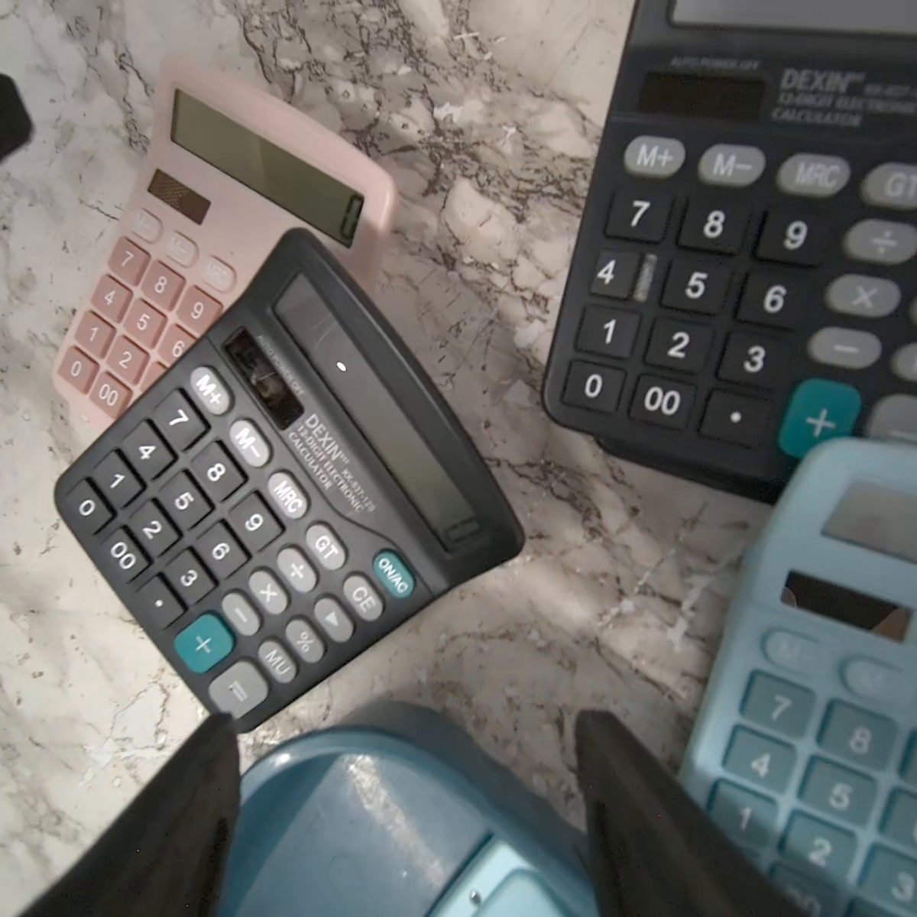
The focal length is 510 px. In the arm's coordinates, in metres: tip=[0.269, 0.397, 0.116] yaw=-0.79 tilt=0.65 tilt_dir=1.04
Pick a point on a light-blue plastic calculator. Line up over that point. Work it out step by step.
Light-blue plastic calculator: at (908, 750)
Spot straight below the gripper: (450, 644)
Error right in the picture ≈ 0.135 m
Error up in the picture ≈ -0.018 m
Picture right, in the arm's axes = (cos(yaw), sin(yaw)) = (cos(-0.79), sin(-0.79)) = (0.704, -0.710)
Picture up, in the arm's axes = (-sin(yaw), cos(yaw)) = (0.710, 0.704)
Move = error right * picture right + error up * picture up = 0.135 * (0.704, -0.710) + (-0.018) * (0.710, 0.704) = (0.082, -0.109) m
New position = tip + move = (0.269, 0.397) + (0.082, -0.109) = (0.351, 0.288) m
Length of the move = sqrt(0.082^2 + (-0.109)^2) = 0.136 m
Lined up before the move (within 0.02 m)? 0.136 >= 0.02, so no
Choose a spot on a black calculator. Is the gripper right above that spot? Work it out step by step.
Black calculator: at (281, 501)
Spot straight below the gripper: (450, 644)
Error right in the picture ≈ -0.055 m
Error up in the picture ≈ 0.049 m
Picture right, in the arm's axes = (cos(yaw), sin(yaw)) = (cos(-0.79), sin(-0.79)) = (0.704, -0.710)
Picture up, in the arm's axes = (-sin(yaw), cos(yaw)) = (0.710, 0.704)
Move = error right * picture right + error up * picture up = -0.055 * (0.704, -0.710) + 0.049 * (0.710, 0.704) = (-0.004, 0.074) m
New position = tip + move = (0.269, 0.397) + (-0.004, 0.074) = (0.265, 0.471) m
Length of the move = sqrt((-0.004)^2 + 0.074^2) = 0.074 m
Lined up (within 0.02 m)? 0.074 >= 0.02, so no
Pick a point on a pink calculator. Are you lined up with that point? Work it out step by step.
Pink calculator: at (246, 173)
Spot straight below the gripper: (450, 644)
Error right in the picture ≈ -0.076 m
Error up in the picture ≈ 0.170 m
Picture right, in the arm's axes = (cos(yaw), sin(yaw)) = (cos(-0.79), sin(-0.79)) = (0.704, -0.710)
Picture up, in the arm's axes = (-sin(yaw), cos(yaw)) = (0.710, 0.704)
Move = error right * picture right + error up * picture up = -0.076 * (0.704, -0.710) + 0.170 * (0.710, 0.704) = (0.067, 0.174) m
New position = tip + move = (0.269, 0.397) + (0.067, 0.174) = (0.336, 0.571) m
Length of the move = sqrt(0.067^2 + 0.174^2) = 0.186 m
Lined up (within 0.02 m)? 0.186 >= 0.02, so no
